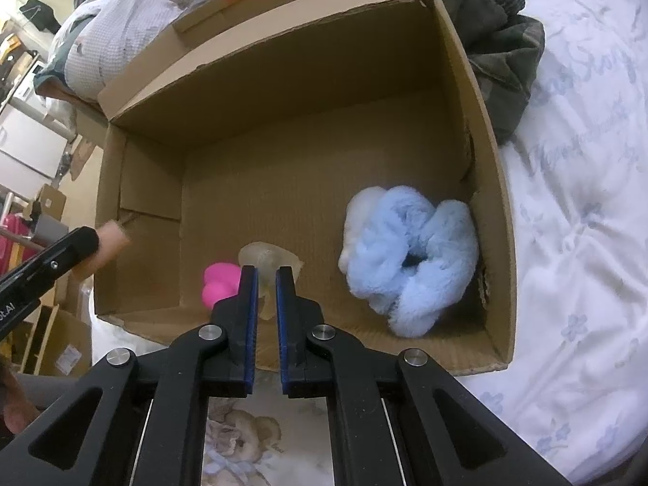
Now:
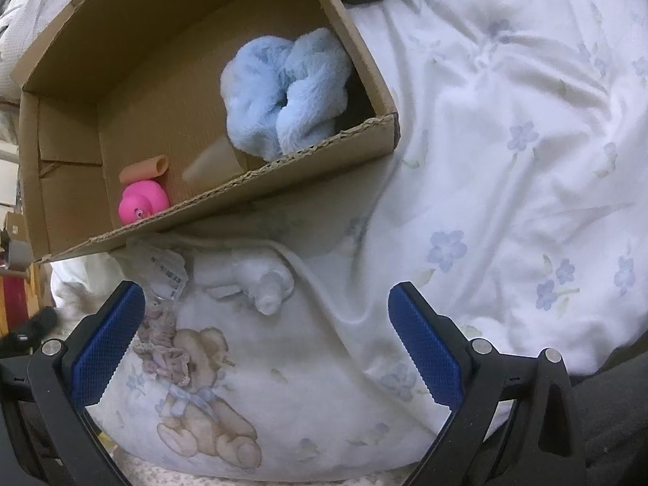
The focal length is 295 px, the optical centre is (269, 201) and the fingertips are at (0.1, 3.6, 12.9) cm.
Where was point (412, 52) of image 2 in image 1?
[520, 229]
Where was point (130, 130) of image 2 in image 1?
[222, 201]
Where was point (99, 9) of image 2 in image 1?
[224, 74]
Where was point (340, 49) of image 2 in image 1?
[474, 238]
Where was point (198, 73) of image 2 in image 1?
[313, 172]
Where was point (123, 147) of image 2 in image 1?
[211, 214]
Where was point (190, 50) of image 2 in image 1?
[307, 142]
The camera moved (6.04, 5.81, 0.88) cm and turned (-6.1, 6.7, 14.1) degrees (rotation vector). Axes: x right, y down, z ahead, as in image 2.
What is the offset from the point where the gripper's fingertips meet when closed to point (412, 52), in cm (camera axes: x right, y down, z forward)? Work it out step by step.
In image 1: (520, 229)
Lens distortion: too large to triangulate
Depth ~ 16.6 cm
Right of the camera ~ 9.8 cm
Down from the camera ~ -10.2 cm
From the fingertips = (right, down, depth) - fingertips = (9.8, -10.2, 16.6) - (0.1, 3.6, 12.9) = (9.7, -13.8, 3.7) cm
Between the fingers? no
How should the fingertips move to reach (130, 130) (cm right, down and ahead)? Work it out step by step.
In image 1: (222, 201)
Lens distortion: too large to triangulate
Depth ~ 27.2 cm
Right of the camera ~ -14.1 cm
Down from the camera ~ -7.2 cm
From the fingertips = (right, down, depth) - fingertips = (-14.1, -7.2, 27.2) - (0.1, 3.6, 12.9) = (-14.2, -10.8, 14.3) cm
Between the fingers? no
